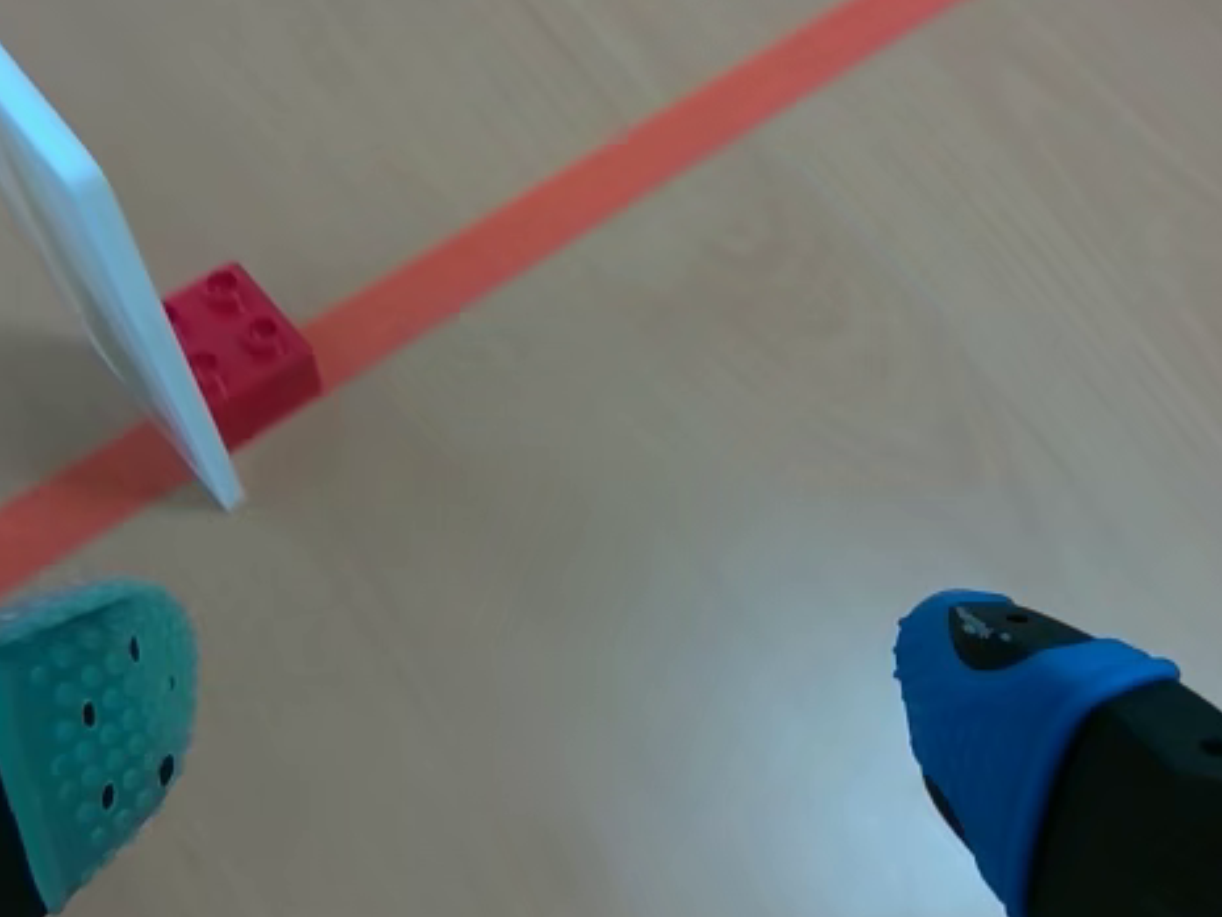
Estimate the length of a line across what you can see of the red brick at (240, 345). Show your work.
Real span ≈ 3.6 cm
Edges: (203, 278), (281, 418)
Span in the image = √((281 − 203)² + (418 − 278)²) = 160 px
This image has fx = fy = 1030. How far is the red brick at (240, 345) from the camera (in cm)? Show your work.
Distance from the camera = focal length × real span ÷ span in the image = 1030 × 3.6 ÷ 160 = 23.2 cm
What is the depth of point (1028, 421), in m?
0.269
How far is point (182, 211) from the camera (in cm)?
26.7
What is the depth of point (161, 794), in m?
0.119
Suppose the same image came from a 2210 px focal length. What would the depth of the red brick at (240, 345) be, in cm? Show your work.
Distance from the camera = focal length × real span ÷ span in the image = 2210 × 3.6 ÷ 160 = 49.7 cm
